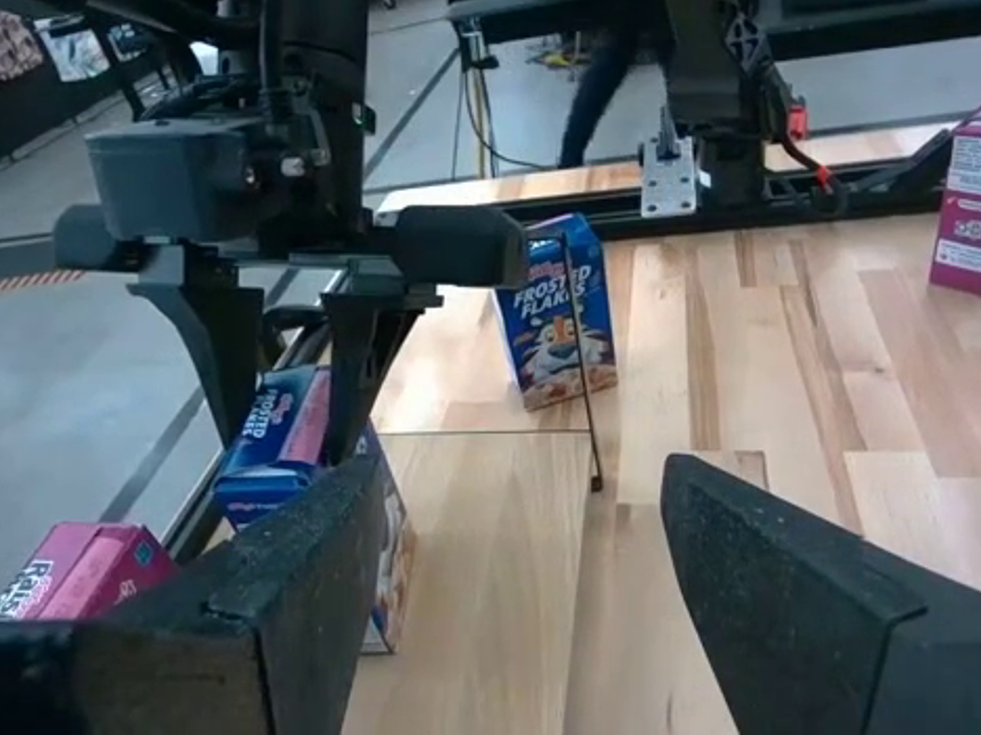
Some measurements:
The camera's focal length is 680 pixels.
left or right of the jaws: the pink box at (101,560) left
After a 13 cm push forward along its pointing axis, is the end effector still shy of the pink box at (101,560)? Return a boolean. false
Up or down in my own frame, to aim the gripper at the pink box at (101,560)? down
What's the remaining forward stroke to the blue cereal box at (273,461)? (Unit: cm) about 13.2 cm
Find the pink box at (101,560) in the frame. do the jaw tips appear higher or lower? higher
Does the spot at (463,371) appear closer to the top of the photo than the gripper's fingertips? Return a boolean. true
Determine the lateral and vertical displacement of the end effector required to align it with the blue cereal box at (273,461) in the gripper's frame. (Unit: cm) 8.2 cm left, 6.7 cm down
